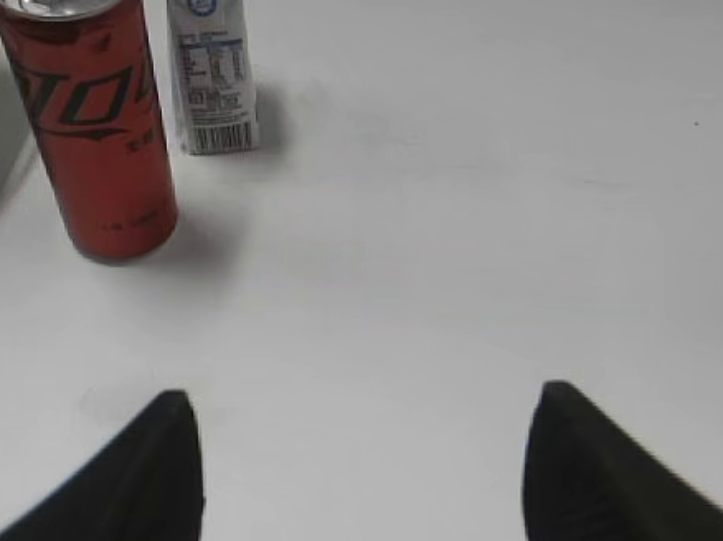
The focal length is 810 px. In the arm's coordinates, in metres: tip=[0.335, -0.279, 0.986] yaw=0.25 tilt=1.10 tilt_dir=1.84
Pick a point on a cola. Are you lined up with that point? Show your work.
Cola: at (89, 99)
Spot straight below the gripper: below the image
Gap right in the image ≈ -0.110 m
Gap up in the image ≈ 0.204 m
Image right, in the arm's axes = (cos(yaw), sin(yaw)) = (cos(0.25), sin(0.25)) = (0.969, 0.247)
Image up, in the arm's axes = (-sin(yaw), cos(yaw)) = (-0.247, 0.969)
Move = gap right × image right + gap up × image up = -0.110 × (0.969, 0.247) + 0.204 × (-0.247, 0.969) = (-0.157, 0.171) m
Target = tip + move = (0.335, -0.279) + (-0.157, 0.171) = (0.178, -0.108) m
Length of the move = √((-0.157)² + 0.171²) = 0.232 m
Lined up (within 0.02 m)? 0.232 ≥ 0.02, so no
